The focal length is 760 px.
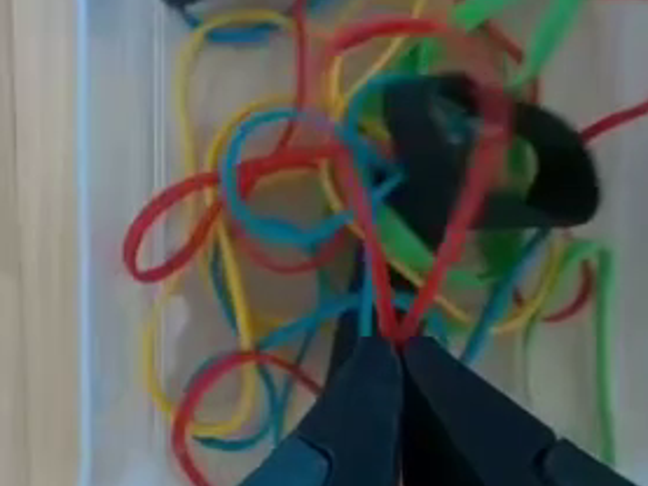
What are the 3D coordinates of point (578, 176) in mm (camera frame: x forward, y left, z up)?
(172, -57, 15)

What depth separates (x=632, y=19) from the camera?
0.19m

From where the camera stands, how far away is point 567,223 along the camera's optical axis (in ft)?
0.56

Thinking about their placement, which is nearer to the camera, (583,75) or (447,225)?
(447,225)

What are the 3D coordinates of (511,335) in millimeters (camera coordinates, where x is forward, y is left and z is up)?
(191, -47, -23)

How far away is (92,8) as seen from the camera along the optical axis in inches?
7.00

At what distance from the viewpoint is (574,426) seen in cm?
19.7

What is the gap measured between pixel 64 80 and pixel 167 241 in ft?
0.15

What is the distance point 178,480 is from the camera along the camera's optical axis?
188 millimetres

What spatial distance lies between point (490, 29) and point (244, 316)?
0.299ft

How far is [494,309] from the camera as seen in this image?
0.19 m

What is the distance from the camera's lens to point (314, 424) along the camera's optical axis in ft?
0.25

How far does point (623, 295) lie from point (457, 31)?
8.1 cm

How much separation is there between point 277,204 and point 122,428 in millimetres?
68

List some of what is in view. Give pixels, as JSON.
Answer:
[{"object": "red rubber band", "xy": [403, 164]}]

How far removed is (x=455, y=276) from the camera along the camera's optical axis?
0.590ft
